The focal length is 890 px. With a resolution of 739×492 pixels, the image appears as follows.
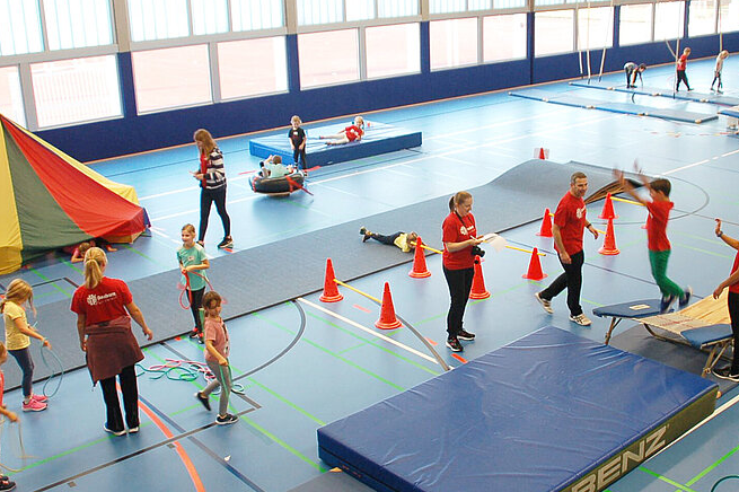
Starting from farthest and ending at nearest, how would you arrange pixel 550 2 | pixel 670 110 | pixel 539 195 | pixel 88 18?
pixel 550 2
pixel 670 110
pixel 88 18
pixel 539 195

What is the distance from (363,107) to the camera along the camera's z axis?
23781 millimetres

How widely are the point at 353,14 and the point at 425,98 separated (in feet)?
11.9

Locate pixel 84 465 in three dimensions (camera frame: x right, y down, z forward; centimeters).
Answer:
(-247, 190, 789)

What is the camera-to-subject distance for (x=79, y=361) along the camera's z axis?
977 centimetres

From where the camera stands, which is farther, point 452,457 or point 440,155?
point 440,155

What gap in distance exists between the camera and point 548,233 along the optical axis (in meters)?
13.2

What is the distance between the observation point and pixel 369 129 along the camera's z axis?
20107mm

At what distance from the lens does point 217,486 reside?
7448 mm

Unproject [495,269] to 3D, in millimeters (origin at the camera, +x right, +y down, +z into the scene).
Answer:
(1741, 318, 12112)

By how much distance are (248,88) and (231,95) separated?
2.64 feet

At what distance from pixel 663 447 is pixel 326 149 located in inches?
466

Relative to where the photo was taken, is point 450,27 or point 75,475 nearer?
point 75,475

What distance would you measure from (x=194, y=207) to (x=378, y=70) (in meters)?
10.4

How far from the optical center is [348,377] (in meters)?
9.21

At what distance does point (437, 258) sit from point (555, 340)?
12.2 feet

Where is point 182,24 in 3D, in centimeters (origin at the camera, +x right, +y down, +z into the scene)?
(-416, -495, 2013)

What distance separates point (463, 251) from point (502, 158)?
949 cm

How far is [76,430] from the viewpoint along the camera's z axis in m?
8.49

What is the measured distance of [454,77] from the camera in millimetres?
25852

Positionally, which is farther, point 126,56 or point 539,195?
point 126,56

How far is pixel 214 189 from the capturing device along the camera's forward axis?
12.6m

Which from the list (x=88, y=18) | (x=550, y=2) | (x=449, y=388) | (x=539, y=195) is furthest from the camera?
(x=550, y=2)
